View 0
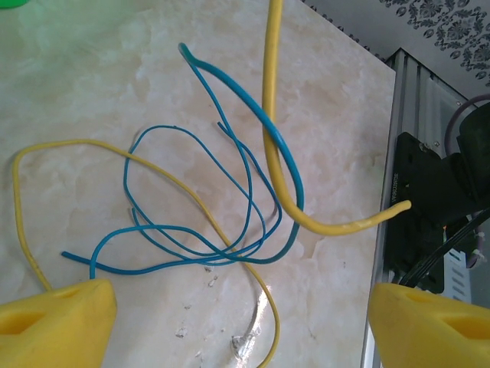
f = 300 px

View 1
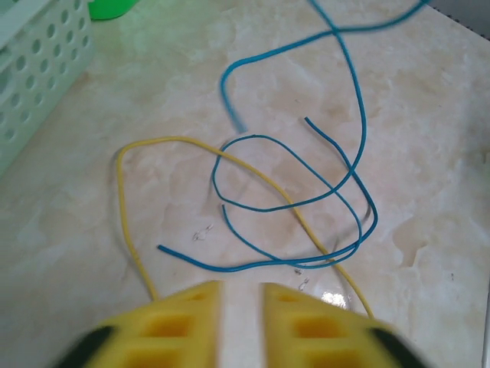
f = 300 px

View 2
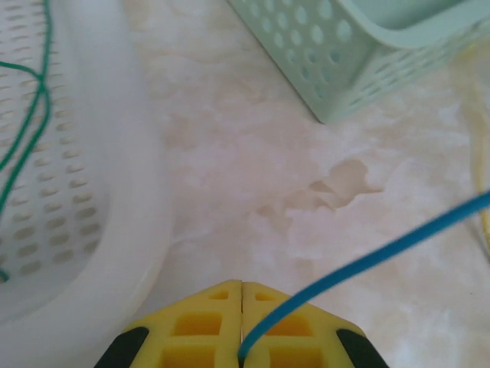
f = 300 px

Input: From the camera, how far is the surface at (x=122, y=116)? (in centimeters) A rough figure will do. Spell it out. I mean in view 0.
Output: twenty-four centimetres
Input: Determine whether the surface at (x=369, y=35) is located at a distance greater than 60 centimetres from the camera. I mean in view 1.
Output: no
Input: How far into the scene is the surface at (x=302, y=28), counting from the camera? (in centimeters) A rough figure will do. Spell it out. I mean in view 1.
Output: thirty-two centimetres
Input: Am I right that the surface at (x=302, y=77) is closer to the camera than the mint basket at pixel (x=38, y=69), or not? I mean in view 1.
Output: no
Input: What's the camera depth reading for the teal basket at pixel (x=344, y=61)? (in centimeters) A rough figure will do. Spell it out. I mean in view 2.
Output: fourteen centimetres
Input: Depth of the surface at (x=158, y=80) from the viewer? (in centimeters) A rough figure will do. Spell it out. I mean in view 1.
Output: twenty-five centimetres
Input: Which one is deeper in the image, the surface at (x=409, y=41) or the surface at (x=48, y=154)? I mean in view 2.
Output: the surface at (x=48, y=154)
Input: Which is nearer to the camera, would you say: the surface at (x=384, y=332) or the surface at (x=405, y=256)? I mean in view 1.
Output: the surface at (x=384, y=332)
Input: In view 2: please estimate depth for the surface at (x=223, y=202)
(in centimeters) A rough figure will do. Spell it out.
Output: eighteen centimetres
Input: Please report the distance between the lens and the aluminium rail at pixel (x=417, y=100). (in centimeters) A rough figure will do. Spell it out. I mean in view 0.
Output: forty-six centimetres
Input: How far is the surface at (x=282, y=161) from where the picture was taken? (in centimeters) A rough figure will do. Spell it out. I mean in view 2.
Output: nineteen centimetres
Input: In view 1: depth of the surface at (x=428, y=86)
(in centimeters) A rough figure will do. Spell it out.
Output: thirty-three centimetres
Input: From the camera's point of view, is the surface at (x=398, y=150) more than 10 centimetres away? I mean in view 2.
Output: yes
